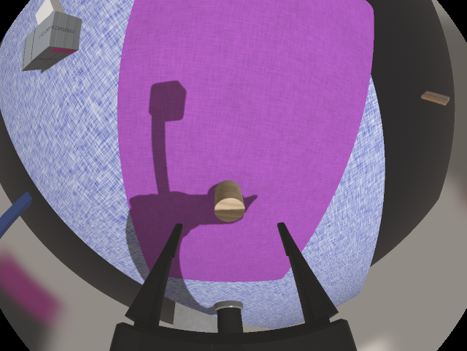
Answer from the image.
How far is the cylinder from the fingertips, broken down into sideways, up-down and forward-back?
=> Left by 0.1 centimetres, up by 1.4 centimetres, forward by 2.3 centimetres.
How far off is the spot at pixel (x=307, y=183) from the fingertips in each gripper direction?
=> Right by 11.0 centimetres, up by 0.6 centimetres, forward by 6.8 centimetres.
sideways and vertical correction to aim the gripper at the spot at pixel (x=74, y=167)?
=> Left by 24.7 centimetres, up by 4.8 centimetres.
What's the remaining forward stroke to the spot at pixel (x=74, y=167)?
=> 5.0 centimetres.
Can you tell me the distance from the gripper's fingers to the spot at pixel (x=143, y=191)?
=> 13.2 centimetres.
